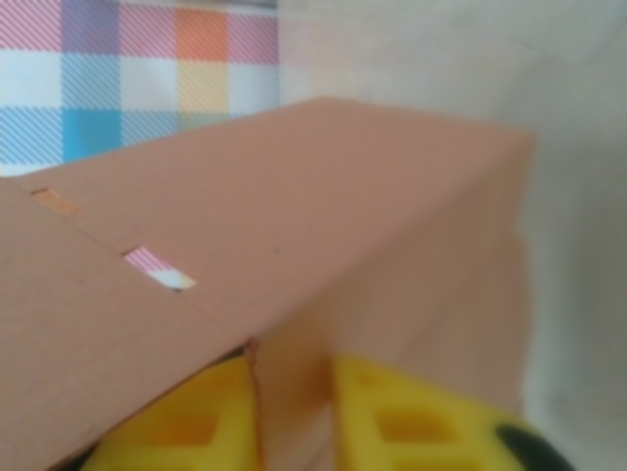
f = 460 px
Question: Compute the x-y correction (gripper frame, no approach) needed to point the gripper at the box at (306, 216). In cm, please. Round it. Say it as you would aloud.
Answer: Right zero centimetres and up two centimetres.

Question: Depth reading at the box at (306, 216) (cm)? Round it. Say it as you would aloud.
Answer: Eleven centimetres.

